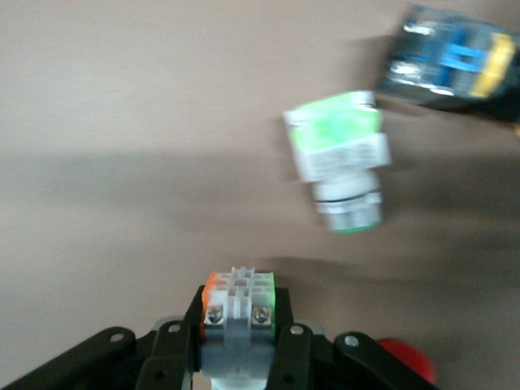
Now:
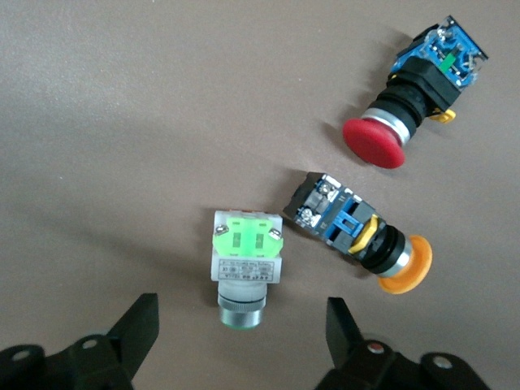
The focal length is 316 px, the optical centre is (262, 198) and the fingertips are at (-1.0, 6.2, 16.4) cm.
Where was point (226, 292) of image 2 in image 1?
[328, 194]
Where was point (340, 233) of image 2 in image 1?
[457, 74]
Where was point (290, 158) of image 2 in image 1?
[361, 25]
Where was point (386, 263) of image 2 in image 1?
out of view
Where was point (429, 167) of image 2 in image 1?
out of view
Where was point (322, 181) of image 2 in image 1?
[412, 21]
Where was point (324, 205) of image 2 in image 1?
[423, 46]
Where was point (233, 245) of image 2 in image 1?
[318, 136]
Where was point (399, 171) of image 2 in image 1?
out of view
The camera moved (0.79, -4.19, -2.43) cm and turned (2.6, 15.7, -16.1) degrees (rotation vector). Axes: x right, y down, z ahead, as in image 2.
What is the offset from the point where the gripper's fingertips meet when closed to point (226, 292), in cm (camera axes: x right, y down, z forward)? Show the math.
Match in image 1: (328, 194)
Lens distortion: small
Without the rotation = (328, 194) rotated by (-2.6, -15.7, 16.1) degrees = (238, 214)
Shift in y = 214 − 292 = -78 px
Pixels from centre = 214 − 198 = 16 px
Depth = (focal length × move down − pixels from centre × move ahead) ÷ shift = (316 × (-4.19) − 16 × (-2.43)) ÷ (-78) = (-1324.04 − (-38.88)) ÷ (-78) = -1285.16 ÷ (-78) = 16.5 cm
Right of the camera = (x − centre x) × depth ÷ focal length = (226 − 262) × 16.5 ÷ 316 = -1.9 cm
Down from the camera = (y − centre y) × depth ÷ focal length = (292 − 198) × 16.5 ÷ 316 = 4.9 cm
From the fingertips = (right, down, depth) − fingertips = (-1.9, 4.9, 16.5) − (-1.0, 6.2, 16.4) = (-0.9, -1.3, 0.1) cm
Between the fingers? maybe
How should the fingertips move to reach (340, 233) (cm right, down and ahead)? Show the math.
Match in image 1: (457, 74)
Lens distortion: small
Without the rotation = (457, 74) rotated by (-2.6, -15.7, 16.1) degrees = (372, 144)
Shift in y = 144 − 233 = -89 px
Pixels from centre = 144 − 198 = -54 px
Depth = (focal length × move down − pixels from centre × move ahead) ÷ shift = (316 × (-4.19) − (-54) × (-2.43)) ÷ (-89) = (-1324.04 − 131.22) ÷ (-89) = -1455.26 ÷ (-89) = 16.4 cm
Right of the camera = (x − centre x) × depth ÷ focal length = (340 − 262) × 16.4 ÷ 316 = 4.0 cm
Down from the camera = (y − centre y) × depth ÷ focal length = (233 − 198) × 16.4 ÷ 316 = 1.8 cm
From the fingertips = (right, down, depth) − fingertips = (4.0, 1.8, 16.4) − (-1.0, 6.2, 16.4) = (5.0, -4.4, 0.0) cm
Between the fingers? no
